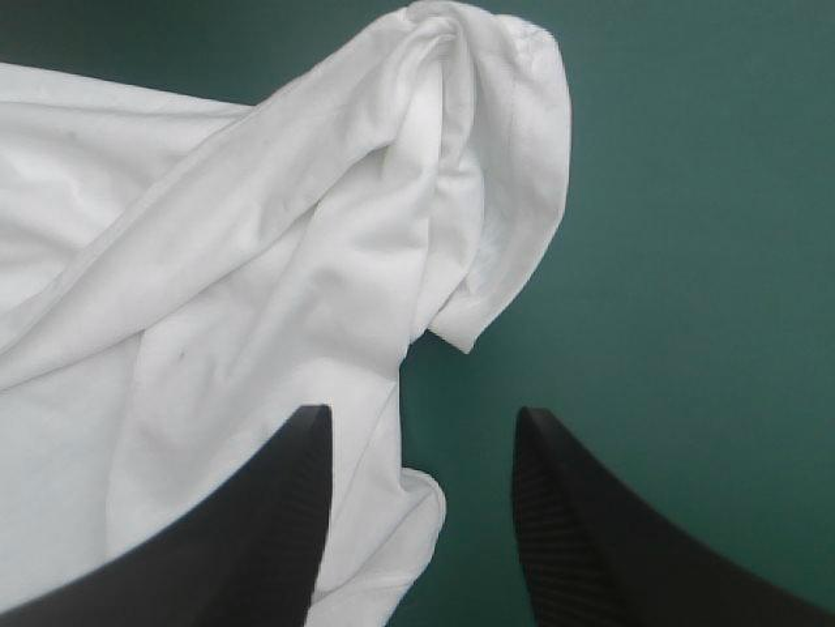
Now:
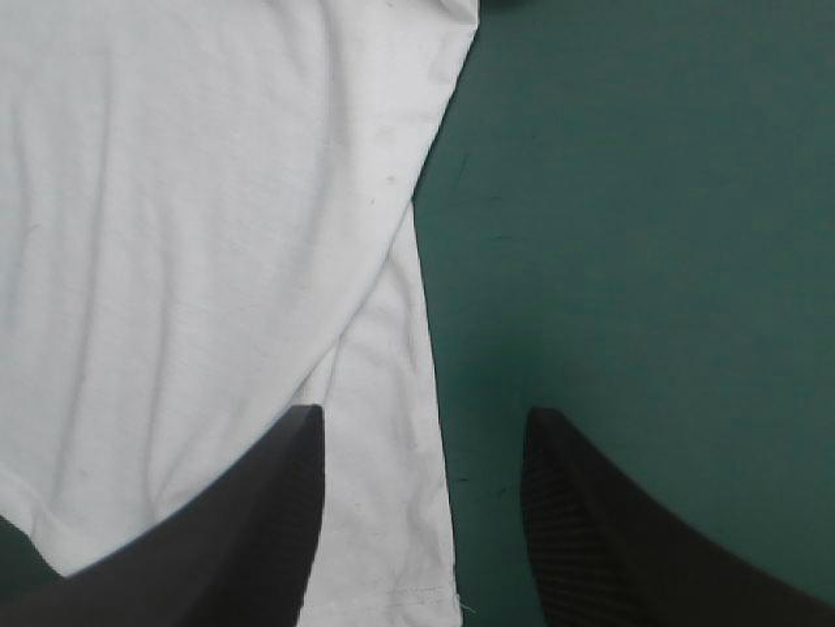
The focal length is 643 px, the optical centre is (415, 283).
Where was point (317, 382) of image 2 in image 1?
hidden
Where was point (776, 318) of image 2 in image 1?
[631, 438]
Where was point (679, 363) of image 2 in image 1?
hidden
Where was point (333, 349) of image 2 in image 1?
hidden
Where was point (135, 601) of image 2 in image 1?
on the gripper
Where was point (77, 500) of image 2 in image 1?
out of view
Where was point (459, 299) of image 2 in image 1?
hidden
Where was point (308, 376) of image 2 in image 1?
hidden
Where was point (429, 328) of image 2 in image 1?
hidden
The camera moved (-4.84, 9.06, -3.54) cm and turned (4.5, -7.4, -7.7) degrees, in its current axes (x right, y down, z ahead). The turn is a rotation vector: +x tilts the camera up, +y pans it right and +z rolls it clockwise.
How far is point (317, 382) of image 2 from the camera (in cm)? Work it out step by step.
In image 1: hidden, so can't triangulate
Depth by eye: about 33.0 cm
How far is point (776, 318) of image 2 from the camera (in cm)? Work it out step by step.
In image 1: (631, 438)
Lens distortion: small
Corrected for the turn = (631, 438) rotated by (-4.5, 7.4, 7.7) degrees = (706, 538)
Parallax in y = 538 - 318 = 220 px
Pixels from centre = 538 - 283 = 255 px
Depth = (focal length * move down - pixels from centre * move ahead) / parallax = (643 * 9.06 - 255 * (-3.54)) / 220 = (5825.58 - (-902.7)) / 220 = 6728.28 / 220 = 30.6 cm
